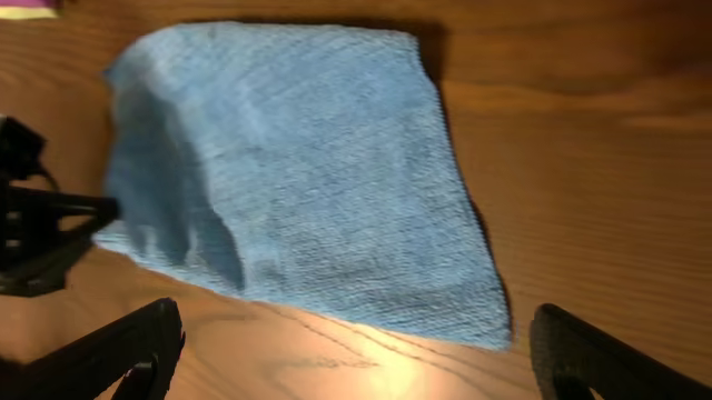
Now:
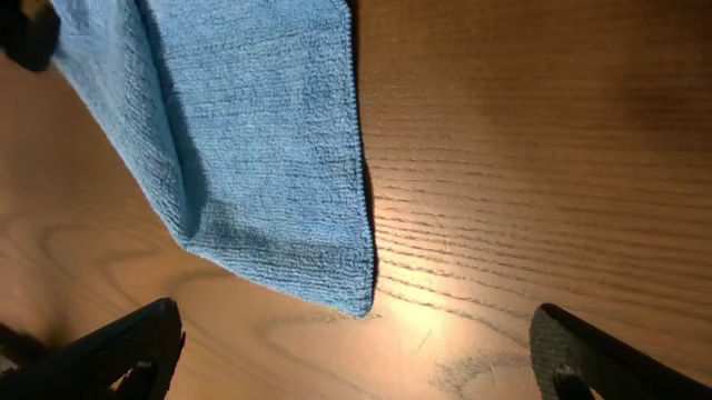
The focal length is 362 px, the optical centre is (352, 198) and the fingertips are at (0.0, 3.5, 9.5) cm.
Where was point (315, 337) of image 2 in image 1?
[318, 380]
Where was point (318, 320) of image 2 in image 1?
[322, 365]
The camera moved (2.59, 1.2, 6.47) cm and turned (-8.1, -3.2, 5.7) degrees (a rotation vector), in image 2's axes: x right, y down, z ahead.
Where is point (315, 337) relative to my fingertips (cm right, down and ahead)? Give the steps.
In image 1: (318, 380)
Lens distortion: small
With the camera's turn undone = (318, 380) rotated by (8.1, 3.2, -5.7) degrees = (354, 321)
Parallax in x = 354 − 315 = 39 px
Pixels from centre = 354 − 352 = 2 px
Depth = (focal length × move right − pixels from centre × move ahead) ÷ parallax = (362 × 2.59 − 2 × 6.47) ÷ 39 = (937.58 − 12.94) ÷ 39 = 924.64 ÷ 39 = 23.7 cm
Right of the camera = (x − centre x) × depth ÷ focal length = (315 − 352) × 23.7 ÷ 362 = -2.4 cm
Down from the camera = (y − centre y) × depth ÷ focal length = (337 − 198) × 23.7 ÷ 362 = 9.1 cm
Offset = (right, down, depth) − fingertips = (-2.4, 9.1, 23.7) − (0.0, 3.5, 9.5) = (-2.4, 5.6, 14.2) cm
Between the fingers? no
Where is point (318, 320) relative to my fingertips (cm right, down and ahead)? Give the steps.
In image 1: (322, 365)
Lens distortion: small
With the camera's turn undone = (322, 365) rotated by (8.1, 3.2, -5.7) degrees = (357, 307)
Parallax in x = 357 − 318 = 39 px
Pixels from centre = 357 − 352 = 5 px
Depth = (focal length × move right − pixels from centre × move ahead) ÷ parallax = (362 × 2.59 − 5 × 6.47) ÷ 39 = (937.58 − 32.35) ÷ 39 = 905.23 ÷ 39 = 23.2 cm
Right of the camera = (x − centre x) × depth ÷ focal length = (318 − 352) × 23.2 ÷ 362 = -2.2 cm
Down from the camera = (y − centre y) × depth ÷ focal length = (320 − 198) × 23.2 ÷ 362 = 7.8 cm
Offset = (right, down, depth) − fingertips = (-2.2, 7.8, 23.2) − (0.0, 3.5, 9.5) = (-2.2, 4.3, 13.7) cm
Between the fingers? no
